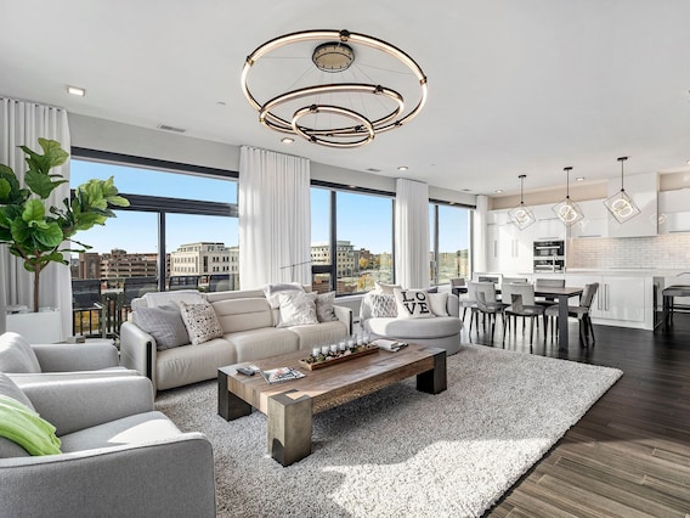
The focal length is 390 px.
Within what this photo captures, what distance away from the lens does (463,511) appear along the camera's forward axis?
6.34 ft

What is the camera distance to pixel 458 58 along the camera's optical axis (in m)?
3.20

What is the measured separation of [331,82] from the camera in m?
3.70

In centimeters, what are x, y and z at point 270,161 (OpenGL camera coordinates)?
(-115, 151, -594)

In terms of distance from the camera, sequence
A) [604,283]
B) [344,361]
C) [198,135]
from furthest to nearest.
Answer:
[604,283] > [198,135] > [344,361]

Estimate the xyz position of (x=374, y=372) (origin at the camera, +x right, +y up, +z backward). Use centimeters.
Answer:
(23, -88, -299)

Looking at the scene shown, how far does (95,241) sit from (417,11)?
428 centimetres

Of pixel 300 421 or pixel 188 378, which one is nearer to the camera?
pixel 300 421

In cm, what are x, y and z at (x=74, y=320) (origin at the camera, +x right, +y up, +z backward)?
(-319, -72, -454)

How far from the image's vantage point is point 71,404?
6.33 feet

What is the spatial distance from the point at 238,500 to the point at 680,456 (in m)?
2.70

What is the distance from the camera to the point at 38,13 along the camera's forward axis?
8.34 ft

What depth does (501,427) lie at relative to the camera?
9.30 ft

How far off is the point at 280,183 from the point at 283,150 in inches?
19.8

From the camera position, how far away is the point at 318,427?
113 inches

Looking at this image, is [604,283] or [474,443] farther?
[604,283]

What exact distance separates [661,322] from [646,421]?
16.3ft

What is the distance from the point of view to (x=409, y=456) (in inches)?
96.0

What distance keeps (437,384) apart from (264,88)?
10.6 feet

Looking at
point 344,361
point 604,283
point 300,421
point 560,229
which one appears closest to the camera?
point 300,421

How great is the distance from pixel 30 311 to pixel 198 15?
125 inches

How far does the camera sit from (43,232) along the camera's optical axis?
331 cm

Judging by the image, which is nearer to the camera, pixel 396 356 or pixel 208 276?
pixel 396 356
